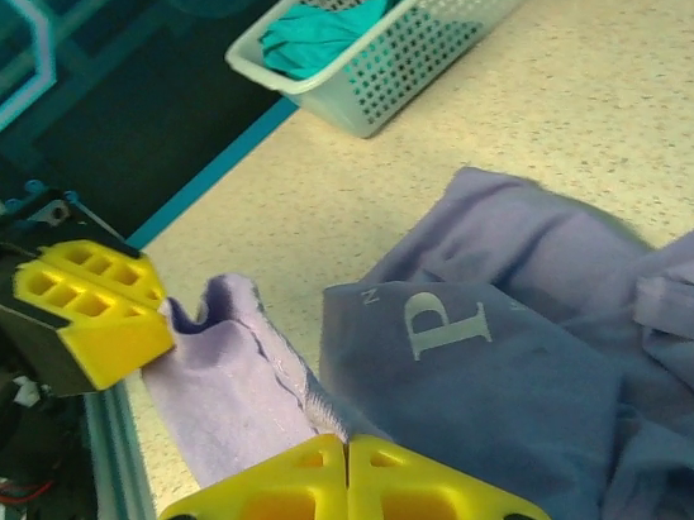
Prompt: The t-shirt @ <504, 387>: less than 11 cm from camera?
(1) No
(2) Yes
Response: (1)

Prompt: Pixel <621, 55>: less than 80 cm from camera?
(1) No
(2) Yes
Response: (2)

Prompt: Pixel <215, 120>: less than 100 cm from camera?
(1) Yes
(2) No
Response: (1)

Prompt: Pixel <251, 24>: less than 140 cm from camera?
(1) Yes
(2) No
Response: (1)

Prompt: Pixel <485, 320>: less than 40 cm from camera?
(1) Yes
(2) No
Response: (1)

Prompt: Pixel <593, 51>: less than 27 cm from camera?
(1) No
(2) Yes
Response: (1)

